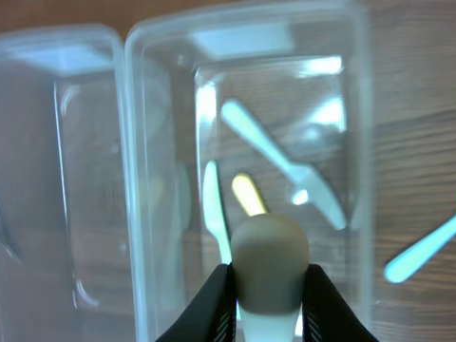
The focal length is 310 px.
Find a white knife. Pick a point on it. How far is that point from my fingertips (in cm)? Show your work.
Where the fingertips would meet: pixel (265, 283), depth ~ 9.5 cm
White knife: pixel (301, 174), depth ~ 31.7 cm
Forward = object depth - fingertip depth = 31.7 - 9.5 = 22.2 cm
Right of the fingertips ~ 3.7 cm
Down from the fingertips ~ -3.0 cm
Straight-line distance = sqrt(forward**2 + right**2 + down**2) = sqrt(22.2**2 + 3.7**2 + (-3.0)**2) = 22.7 cm
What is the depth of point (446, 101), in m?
0.282
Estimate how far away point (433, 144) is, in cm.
28.8
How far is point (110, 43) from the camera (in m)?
0.246
